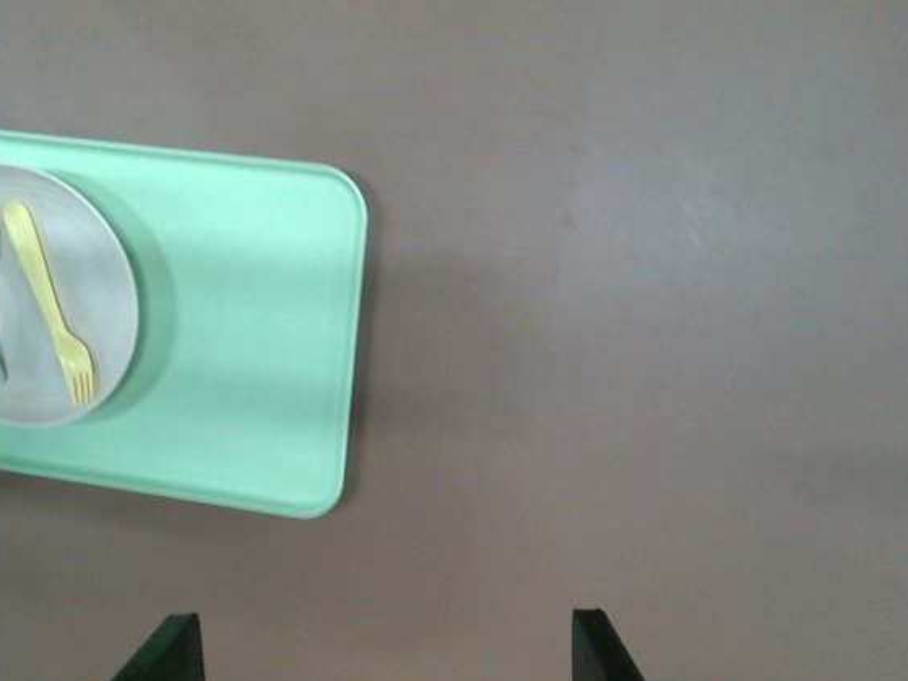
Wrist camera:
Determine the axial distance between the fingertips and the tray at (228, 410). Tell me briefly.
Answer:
Still 333 millimetres.
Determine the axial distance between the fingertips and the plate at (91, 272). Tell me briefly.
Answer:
Still 331 millimetres.
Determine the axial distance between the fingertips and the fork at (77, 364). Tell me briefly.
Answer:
Still 333 millimetres.
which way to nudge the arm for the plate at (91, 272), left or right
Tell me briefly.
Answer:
Pretty sure it's left.
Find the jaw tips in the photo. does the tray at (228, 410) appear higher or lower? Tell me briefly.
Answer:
In the photo, the tray at (228, 410) appears higher than the jaw tips.
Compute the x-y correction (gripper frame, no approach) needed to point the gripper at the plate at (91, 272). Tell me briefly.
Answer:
You'd move 244 millimetres left and 115 millimetres up.
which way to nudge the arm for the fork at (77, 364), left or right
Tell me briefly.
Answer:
Going by the photo, left.
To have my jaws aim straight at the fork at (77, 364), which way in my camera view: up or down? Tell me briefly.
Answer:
The gripper should go up.
